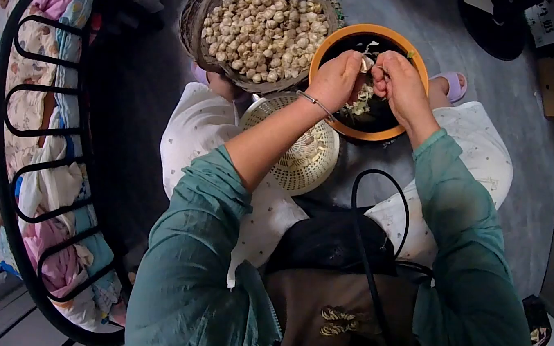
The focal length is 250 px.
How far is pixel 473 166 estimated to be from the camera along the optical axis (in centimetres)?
33.7

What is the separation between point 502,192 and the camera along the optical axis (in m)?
0.301

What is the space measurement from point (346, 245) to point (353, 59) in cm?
27.5

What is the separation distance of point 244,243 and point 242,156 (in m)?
0.161

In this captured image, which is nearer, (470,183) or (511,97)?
(470,183)

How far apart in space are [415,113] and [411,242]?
23.3cm

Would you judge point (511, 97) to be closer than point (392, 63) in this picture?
No

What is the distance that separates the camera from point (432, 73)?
0.694 m

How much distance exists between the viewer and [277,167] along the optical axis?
2.735 feet

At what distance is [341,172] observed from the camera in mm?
794

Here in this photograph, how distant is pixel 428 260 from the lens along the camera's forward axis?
14.38 inches

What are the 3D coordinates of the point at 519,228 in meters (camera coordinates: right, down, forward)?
(1.039, 0.246, 0.690)

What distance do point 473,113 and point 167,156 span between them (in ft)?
2.083

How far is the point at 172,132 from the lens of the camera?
1.303 ft

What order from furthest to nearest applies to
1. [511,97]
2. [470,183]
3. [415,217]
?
[511,97]
[415,217]
[470,183]

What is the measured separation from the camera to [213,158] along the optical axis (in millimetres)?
339

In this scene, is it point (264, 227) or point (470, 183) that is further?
point (264, 227)

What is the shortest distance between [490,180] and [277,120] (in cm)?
36.1

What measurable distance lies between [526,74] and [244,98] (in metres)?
1.147

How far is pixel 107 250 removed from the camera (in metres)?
0.478

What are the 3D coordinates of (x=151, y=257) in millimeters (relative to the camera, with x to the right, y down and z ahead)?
(-133, 84, 227)

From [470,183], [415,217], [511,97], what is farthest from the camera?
[511,97]

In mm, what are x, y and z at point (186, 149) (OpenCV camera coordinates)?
(-147, -37, 389)
